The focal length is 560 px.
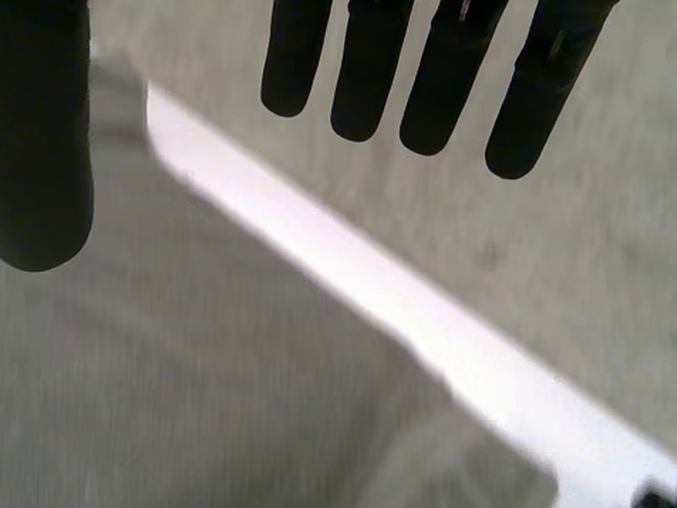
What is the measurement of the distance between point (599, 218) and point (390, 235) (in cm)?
23.8

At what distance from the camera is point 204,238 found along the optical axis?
1.687 feet

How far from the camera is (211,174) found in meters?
0.652

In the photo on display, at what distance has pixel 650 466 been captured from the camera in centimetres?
57.5

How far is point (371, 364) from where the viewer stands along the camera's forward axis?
0.474 meters

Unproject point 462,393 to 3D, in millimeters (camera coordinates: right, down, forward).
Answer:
(110, 124, 511)

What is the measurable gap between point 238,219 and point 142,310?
7.82 inches

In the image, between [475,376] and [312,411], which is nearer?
[312,411]

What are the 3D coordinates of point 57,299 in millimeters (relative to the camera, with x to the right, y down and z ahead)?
(-192, 31, 369)

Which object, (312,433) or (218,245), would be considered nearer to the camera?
(312,433)

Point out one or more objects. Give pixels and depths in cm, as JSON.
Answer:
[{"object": "towel", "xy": [132, 406], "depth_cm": 33.7}]

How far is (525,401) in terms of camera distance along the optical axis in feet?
1.837

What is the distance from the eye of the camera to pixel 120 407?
0.332 meters

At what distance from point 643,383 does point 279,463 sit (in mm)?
454

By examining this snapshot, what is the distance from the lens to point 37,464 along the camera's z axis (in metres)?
0.287

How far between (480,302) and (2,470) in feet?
1.750

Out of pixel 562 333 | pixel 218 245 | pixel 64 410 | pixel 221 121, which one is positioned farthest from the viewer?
pixel 221 121

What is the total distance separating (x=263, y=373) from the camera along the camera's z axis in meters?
0.406
